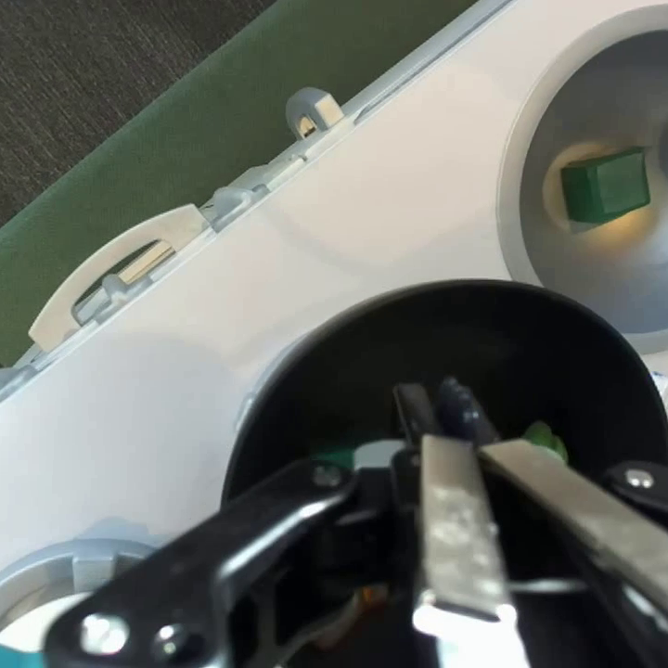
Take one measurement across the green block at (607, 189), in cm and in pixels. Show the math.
Actual size ≈ 3.4 cm
Opposite edges: (599, 156), (614, 218)
Apparent size = √((614 − 599)² + (218 − 156)²) = 64 px
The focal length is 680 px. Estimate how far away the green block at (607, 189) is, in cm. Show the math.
Distance = focal length × actual size / apparent size = 680 × 3.4 / 64 = 36.1 cm
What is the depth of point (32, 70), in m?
1.02
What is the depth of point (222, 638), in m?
0.08
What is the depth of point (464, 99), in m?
0.30
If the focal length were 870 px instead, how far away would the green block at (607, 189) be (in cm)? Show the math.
Distance = focal length × actual size / apparent size = 870 × 3.4 / 64 = 46.2 cm
